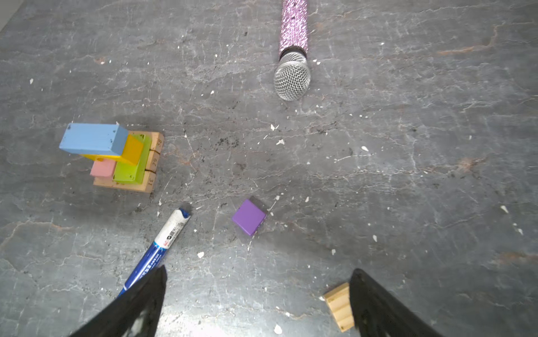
Relative to the gripper, the glittery microphone is on the right.
The off-center distance of the tan cube at (339, 306) from the gripper centerline is 3 inches to the right.
Relative to the camera, the glittery microphone sits at a depth of 10 inches.
The tan cube at (339, 306) lies at roughly 7 inches from the camera.
The camera depth at the purple cube at (248, 217) is 9 inches.
